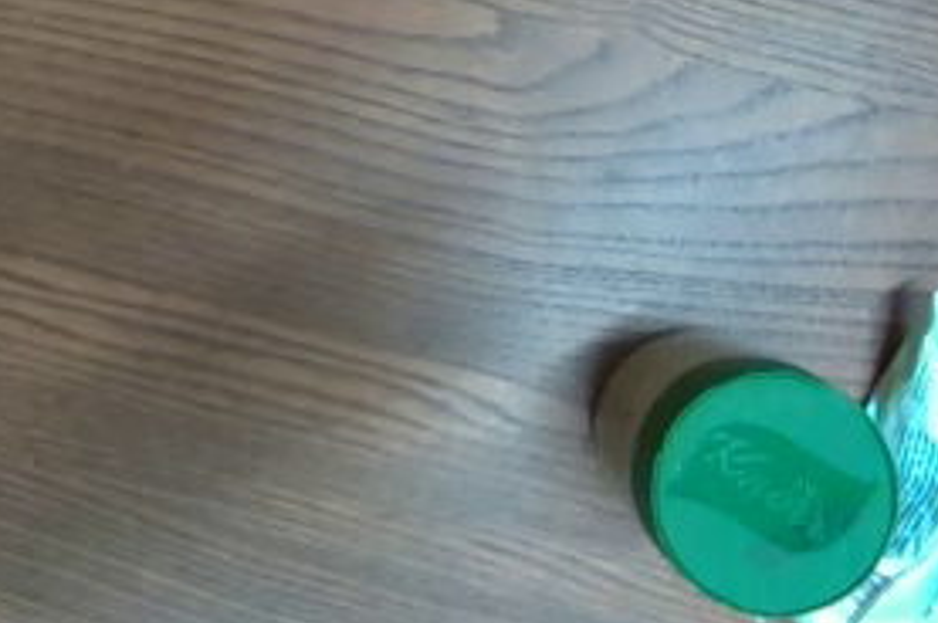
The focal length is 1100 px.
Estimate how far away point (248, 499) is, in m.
0.379
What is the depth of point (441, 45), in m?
0.383
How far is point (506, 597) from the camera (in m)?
0.375
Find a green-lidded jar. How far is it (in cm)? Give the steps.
Position in the image: (746, 452)
Endpoints: (650, 535), (848, 398)
Apparent size = √((848 − 650)² + (535 − 398)²) = 241 px
True size ≈ 6.4 cm
Distance = focal length × true size / apparent size = 1100 × 6.4 / 241 = 29.2 cm
